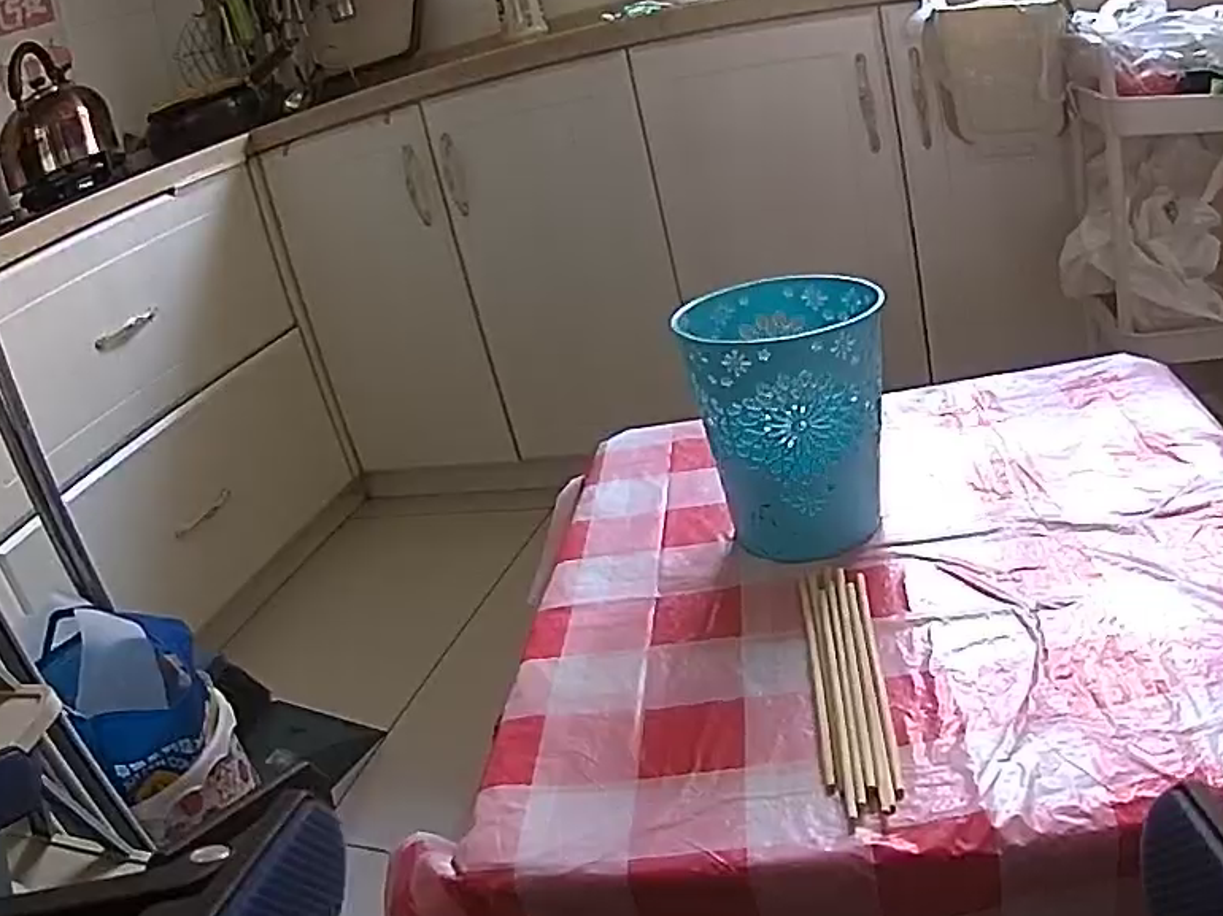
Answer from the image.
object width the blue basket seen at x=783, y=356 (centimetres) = 11
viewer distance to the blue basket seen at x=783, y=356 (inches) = 22
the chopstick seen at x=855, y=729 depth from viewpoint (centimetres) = 49
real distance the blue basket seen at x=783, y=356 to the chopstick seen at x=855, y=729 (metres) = 0.22
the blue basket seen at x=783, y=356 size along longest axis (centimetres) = 20
